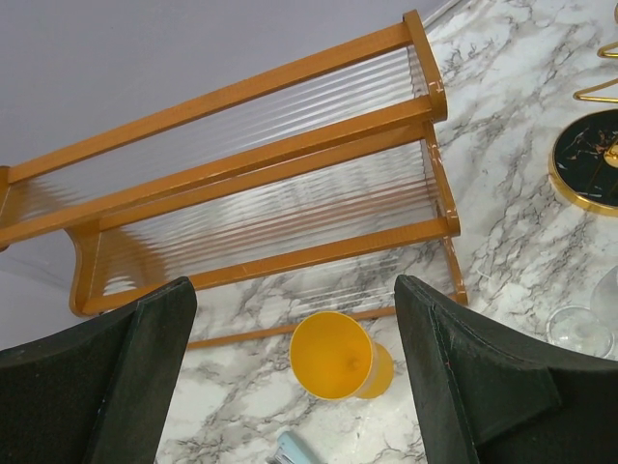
Which would the camera see as farther away: the spot at pixel (x=289, y=113) or the spot at pixel (x=413, y=168)? spot at pixel (x=413, y=168)
What distance is the spot at pixel (x=465, y=18) from the camera at, in inches? Just the number. 27
Depth of the spot at pixel (x=171, y=62) from the viewer, in inches? Just the number. 21
